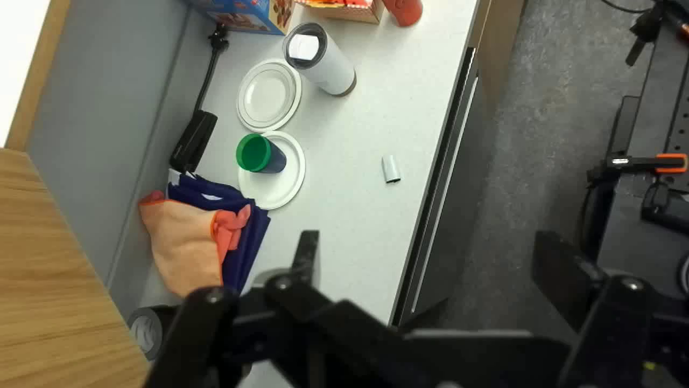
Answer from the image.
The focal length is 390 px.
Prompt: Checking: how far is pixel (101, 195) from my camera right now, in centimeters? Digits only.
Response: 83.3

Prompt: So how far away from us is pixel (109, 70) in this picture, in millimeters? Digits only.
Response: 782

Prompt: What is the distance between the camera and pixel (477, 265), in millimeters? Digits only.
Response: 1426

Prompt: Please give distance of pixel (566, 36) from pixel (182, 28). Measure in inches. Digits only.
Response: 51.0

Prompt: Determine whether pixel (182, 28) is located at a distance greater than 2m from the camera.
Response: no

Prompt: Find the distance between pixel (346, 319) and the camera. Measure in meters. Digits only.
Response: 0.093

